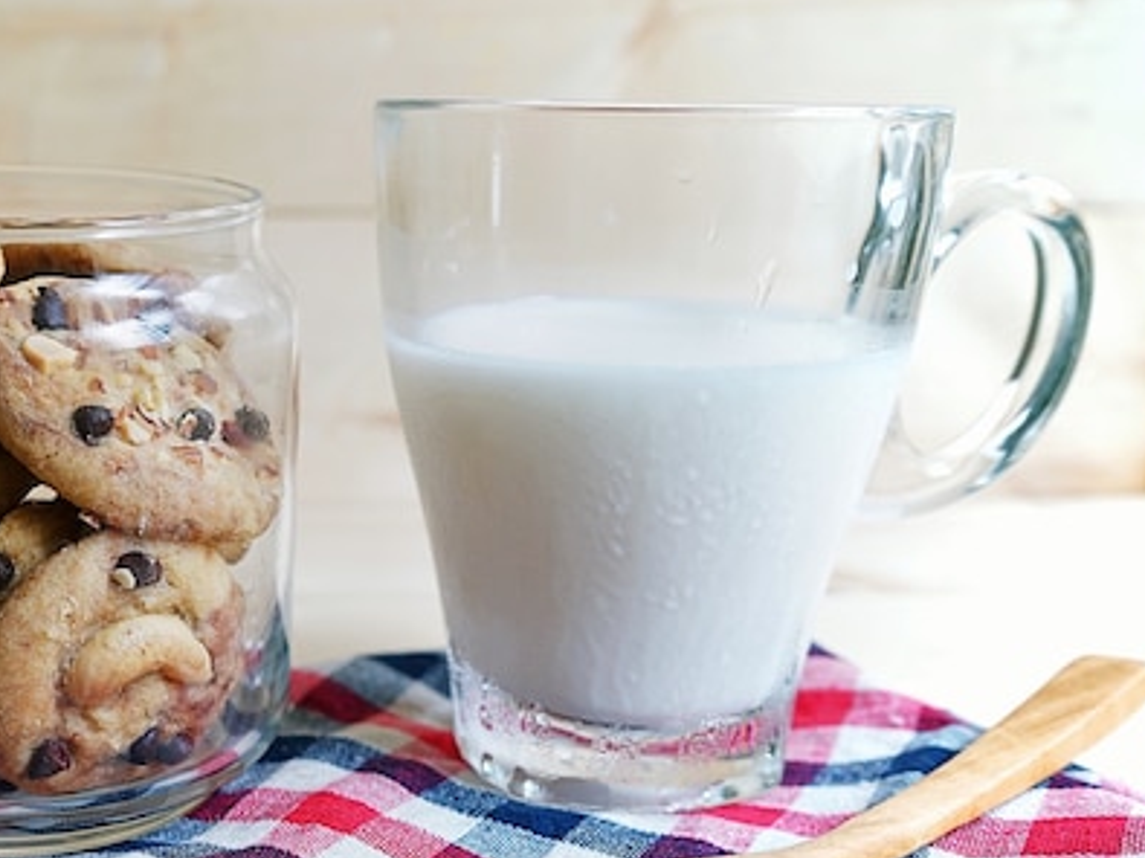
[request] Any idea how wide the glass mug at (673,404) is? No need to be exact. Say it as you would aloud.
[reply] one hundred five millimetres
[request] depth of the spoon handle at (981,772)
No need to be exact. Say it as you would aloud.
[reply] five hundred fifteen millimetres
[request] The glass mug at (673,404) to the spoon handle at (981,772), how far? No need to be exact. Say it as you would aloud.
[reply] eighty-five millimetres
